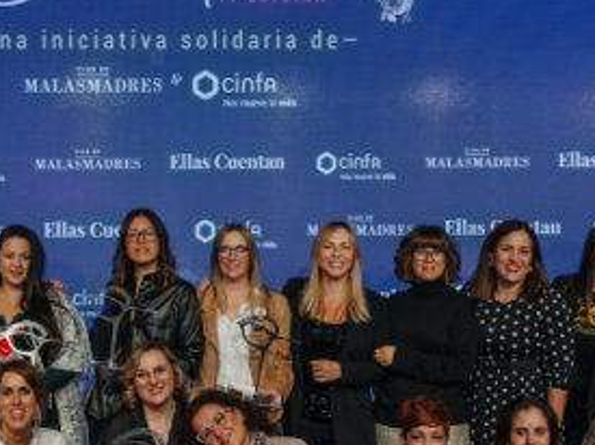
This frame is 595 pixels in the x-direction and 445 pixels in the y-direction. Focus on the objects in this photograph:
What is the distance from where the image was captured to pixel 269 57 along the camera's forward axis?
15.7ft

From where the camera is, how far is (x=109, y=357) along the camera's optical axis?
151 inches

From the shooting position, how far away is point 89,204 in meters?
4.64

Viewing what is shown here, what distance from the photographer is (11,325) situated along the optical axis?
372cm

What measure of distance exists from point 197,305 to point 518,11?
7.14ft

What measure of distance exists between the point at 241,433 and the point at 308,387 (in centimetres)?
49

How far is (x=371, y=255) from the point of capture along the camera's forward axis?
15.6 feet

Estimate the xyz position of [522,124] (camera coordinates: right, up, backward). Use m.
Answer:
(1.03, 0.45, -4.88)

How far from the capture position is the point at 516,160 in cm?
486

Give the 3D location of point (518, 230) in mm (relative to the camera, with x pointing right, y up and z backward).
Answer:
(819, -32, -3929)

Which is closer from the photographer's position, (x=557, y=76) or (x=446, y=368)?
(x=446, y=368)

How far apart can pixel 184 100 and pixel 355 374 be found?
5.49 feet

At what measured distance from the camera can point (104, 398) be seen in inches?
150

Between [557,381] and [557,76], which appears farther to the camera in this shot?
[557,76]

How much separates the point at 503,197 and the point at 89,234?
1908mm

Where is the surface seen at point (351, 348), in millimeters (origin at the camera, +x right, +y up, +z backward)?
(197, -467, -3778)

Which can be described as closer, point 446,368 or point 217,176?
point 446,368

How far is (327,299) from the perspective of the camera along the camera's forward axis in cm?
387

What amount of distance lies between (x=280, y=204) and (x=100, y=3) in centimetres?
125

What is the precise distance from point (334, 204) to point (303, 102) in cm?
49

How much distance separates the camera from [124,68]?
472 cm
